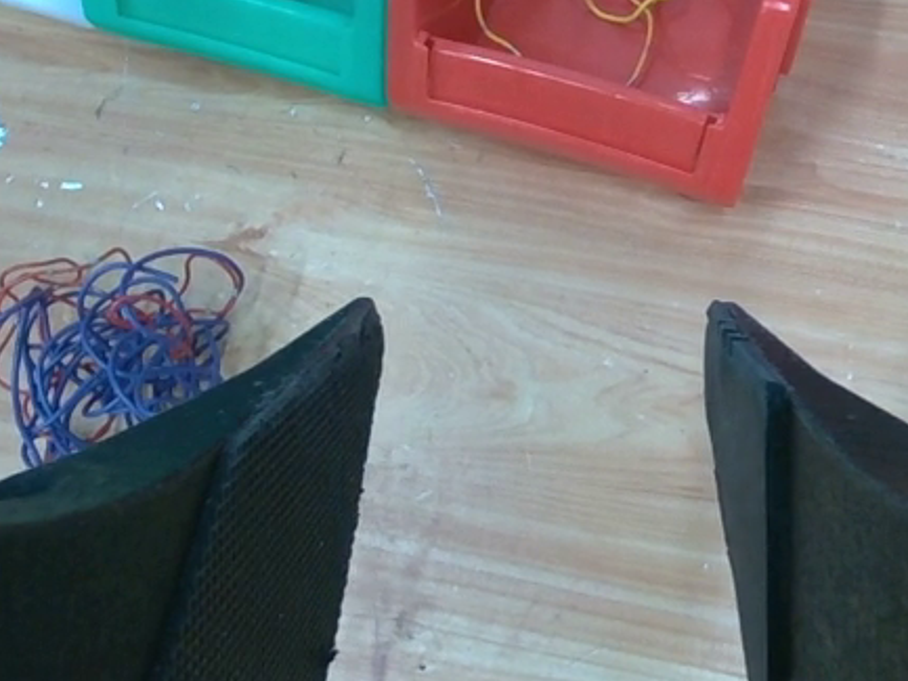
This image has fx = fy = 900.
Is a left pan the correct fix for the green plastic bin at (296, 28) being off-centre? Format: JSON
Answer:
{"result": "yes"}
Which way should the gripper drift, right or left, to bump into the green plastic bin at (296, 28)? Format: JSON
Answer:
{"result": "left"}
